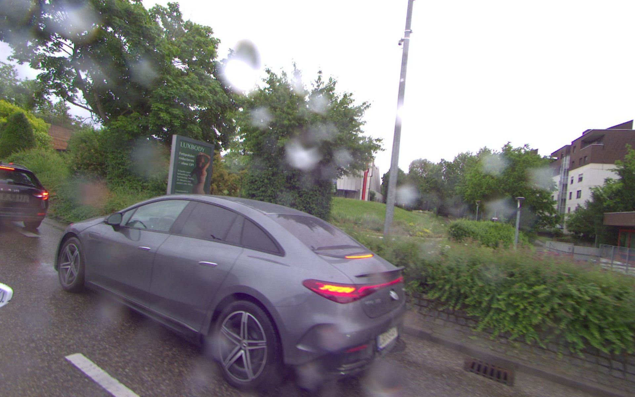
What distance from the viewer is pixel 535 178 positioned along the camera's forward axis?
36.5 m

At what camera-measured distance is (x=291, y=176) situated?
893 centimetres

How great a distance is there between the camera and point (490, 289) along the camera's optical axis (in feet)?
15.4

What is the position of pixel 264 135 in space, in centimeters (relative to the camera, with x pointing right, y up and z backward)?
(-152, 192, -902)

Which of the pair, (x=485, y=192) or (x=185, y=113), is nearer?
(x=185, y=113)

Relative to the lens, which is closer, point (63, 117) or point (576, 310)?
point (576, 310)

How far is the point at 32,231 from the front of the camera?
773 cm

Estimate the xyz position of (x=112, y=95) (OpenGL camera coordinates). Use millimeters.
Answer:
(-8033, 4198, -12698)

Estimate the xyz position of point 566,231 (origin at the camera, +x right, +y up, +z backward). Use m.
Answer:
(45.77, -4.31, -60.42)

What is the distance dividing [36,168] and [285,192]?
16.5m

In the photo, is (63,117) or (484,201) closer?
(484,201)

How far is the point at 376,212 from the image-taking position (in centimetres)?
4529

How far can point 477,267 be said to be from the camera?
4.89 m

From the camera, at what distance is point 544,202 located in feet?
127

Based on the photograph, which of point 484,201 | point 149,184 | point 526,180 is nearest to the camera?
point 149,184

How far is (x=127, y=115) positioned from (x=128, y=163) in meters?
2.76

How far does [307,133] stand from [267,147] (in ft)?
6.04

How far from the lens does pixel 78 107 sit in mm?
14581

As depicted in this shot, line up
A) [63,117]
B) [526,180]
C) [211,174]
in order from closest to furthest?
[211,174] < [526,180] < [63,117]

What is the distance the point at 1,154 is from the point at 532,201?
48851mm

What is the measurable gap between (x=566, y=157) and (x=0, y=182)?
259 ft

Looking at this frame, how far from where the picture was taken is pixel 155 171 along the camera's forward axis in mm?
11281

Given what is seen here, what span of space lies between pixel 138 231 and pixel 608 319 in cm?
568
